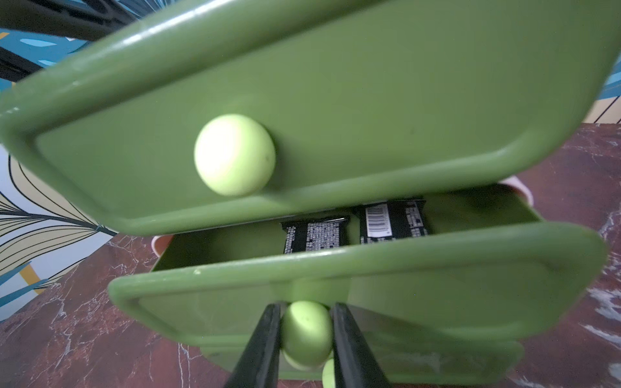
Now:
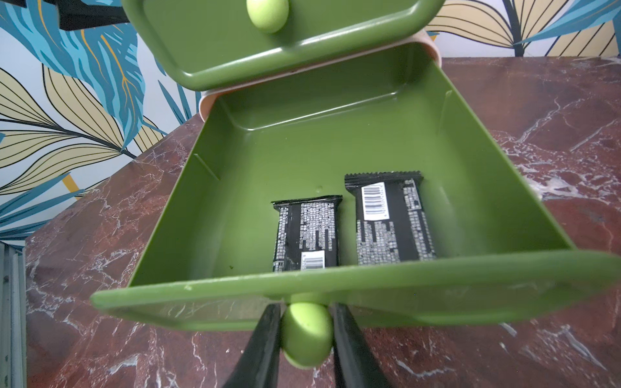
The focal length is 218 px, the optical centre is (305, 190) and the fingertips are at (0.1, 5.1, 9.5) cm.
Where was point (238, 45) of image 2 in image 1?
[197, 194]
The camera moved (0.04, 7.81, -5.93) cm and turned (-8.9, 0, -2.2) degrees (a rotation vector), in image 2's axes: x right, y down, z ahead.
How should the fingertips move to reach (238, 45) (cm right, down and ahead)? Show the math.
Same point in image 1: (197, 194)
Lens distortion: small, but non-square pixels can throw off triangulation
Estimated depth ≈ 15.1 cm
Right of the camera ≈ -4.6 cm
Down from the camera ≈ -9.4 cm
Offset = (right, down, depth) - fingertips = (-4.6, -9.4, 15.1) - (0.1, 5.1, 9.5) = (-4.7, -14.5, 5.6) cm
Between the fingers? no
